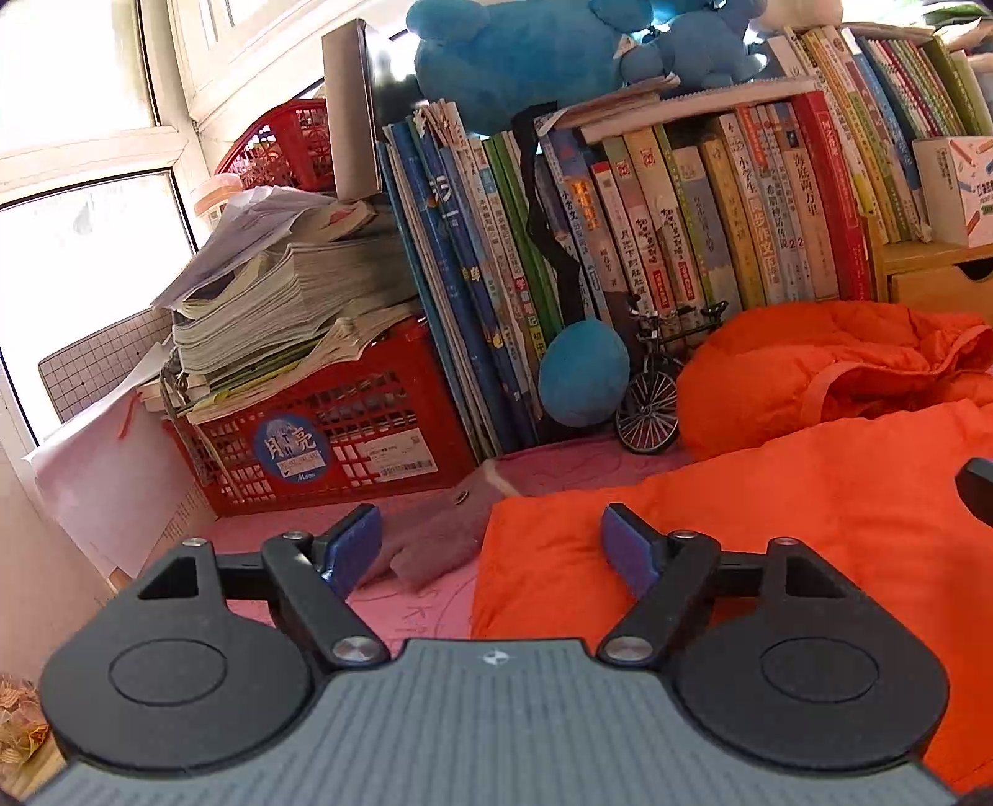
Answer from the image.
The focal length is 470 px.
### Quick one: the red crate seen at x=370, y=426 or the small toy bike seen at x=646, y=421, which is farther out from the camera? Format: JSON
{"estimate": "red crate"}

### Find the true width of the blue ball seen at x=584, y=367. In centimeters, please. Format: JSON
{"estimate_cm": 6.2}

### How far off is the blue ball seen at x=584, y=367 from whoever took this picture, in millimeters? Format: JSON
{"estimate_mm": 317}

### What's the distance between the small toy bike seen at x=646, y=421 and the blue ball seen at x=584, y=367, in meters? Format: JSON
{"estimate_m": 0.064}

